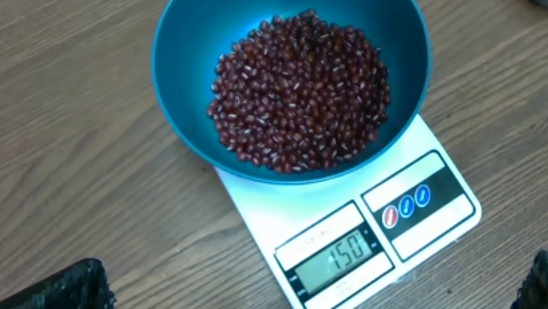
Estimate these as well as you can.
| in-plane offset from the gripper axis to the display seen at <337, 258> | right 0.4 in, down 5.6 in |
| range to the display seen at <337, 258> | 12.0 in |
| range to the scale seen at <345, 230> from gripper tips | 8.6 in |
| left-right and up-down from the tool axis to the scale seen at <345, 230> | right 0.7 in, down 5.0 in |
